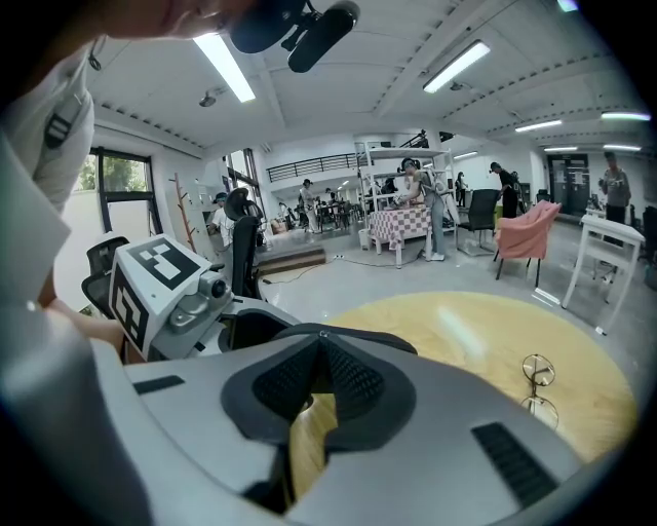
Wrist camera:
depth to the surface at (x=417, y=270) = 1878 millimeters.
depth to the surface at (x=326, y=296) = 1812 millimeters.
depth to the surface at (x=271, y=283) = 2490 millimeters.
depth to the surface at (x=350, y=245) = 3461 millimeters.
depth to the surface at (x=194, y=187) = 1954 millimeters.
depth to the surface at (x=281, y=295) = 2056 millimeters.
